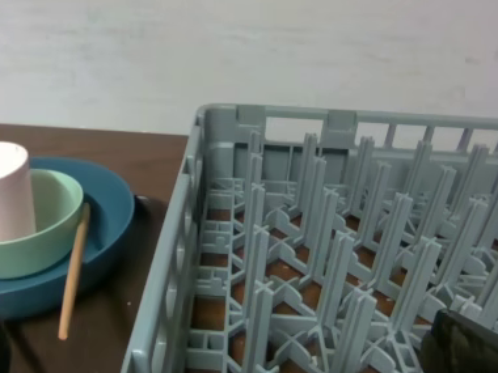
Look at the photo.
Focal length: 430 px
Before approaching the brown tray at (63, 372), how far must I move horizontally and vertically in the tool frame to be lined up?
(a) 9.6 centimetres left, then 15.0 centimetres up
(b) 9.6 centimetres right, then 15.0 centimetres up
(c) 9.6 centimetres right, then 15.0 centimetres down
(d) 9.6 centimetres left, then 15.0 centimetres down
d
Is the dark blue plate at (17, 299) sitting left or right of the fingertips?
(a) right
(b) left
b
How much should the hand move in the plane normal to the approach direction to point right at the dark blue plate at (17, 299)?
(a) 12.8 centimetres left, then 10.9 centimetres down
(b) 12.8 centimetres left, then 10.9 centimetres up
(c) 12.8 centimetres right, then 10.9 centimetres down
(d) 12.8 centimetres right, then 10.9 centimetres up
a
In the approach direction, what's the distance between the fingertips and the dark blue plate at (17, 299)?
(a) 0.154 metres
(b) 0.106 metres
a
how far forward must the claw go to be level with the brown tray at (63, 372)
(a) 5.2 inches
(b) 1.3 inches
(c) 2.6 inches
a
